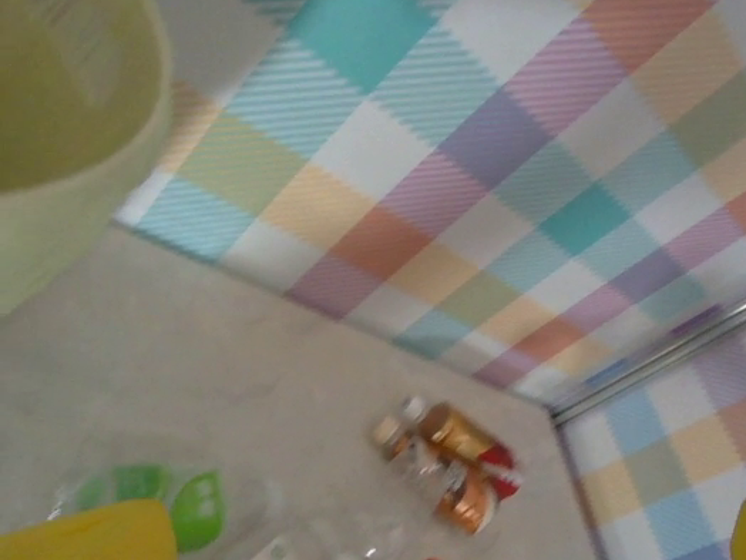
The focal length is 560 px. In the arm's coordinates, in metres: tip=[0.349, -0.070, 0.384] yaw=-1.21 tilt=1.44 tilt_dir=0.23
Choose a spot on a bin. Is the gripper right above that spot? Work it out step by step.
Bin: at (64, 130)
Spot straight below the gripper: below the picture
Gap right in the picture ≈ -0.126 m
Gap up in the picture ≈ 0.206 m
Picture right, in the arm's axes = (cos(yaw), sin(yaw)) = (cos(-1.21), sin(-1.21)) = (0.353, -0.936)
Picture up, in the arm's axes = (-sin(yaw), cos(yaw)) = (0.936, 0.353)
Move = gap right × picture right + gap up × picture up = -0.126 × (0.353, -0.936) + 0.206 × (0.936, 0.353) = (0.148, 0.191) m
Goal = tip + move = (0.349, -0.070) + (0.148, 0.191) = (0.497, 0.121) m
Length of the move = √(0.148² + 0.191²) = 0.242 m
Lined up (within 0.02 m)? 0.242 ≥ 0.02, so no
